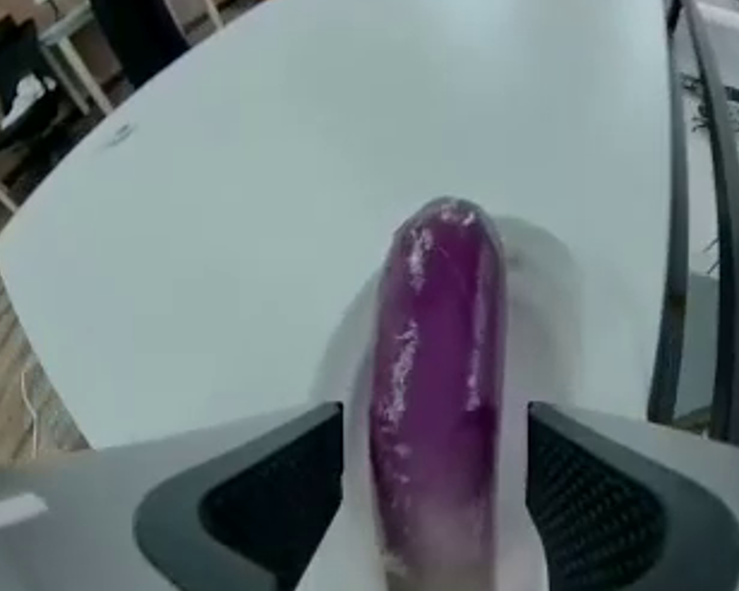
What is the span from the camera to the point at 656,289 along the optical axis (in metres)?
0.130

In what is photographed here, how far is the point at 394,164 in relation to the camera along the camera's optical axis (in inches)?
8.54

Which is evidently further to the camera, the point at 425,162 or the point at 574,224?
the point at 425,162

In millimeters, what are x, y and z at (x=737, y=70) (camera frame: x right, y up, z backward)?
(2326, 1378, -1289)

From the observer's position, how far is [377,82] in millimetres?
272

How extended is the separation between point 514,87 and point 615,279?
6.91 inches

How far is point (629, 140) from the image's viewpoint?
0.577 ft

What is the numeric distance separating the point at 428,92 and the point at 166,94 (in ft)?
1.079

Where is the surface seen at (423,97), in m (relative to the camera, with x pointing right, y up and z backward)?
(0.037, 0.150, -0.247)

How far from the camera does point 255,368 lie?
0.172 m

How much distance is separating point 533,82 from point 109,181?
388 millimetres

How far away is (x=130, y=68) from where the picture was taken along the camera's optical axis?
1.960 meters

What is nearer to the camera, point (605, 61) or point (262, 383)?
point (262, 383)

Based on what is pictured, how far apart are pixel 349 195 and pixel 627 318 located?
0.535 feet

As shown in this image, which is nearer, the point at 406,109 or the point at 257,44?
the point at 406,109

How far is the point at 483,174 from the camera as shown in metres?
0.193

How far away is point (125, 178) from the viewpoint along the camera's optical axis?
0.302 meters
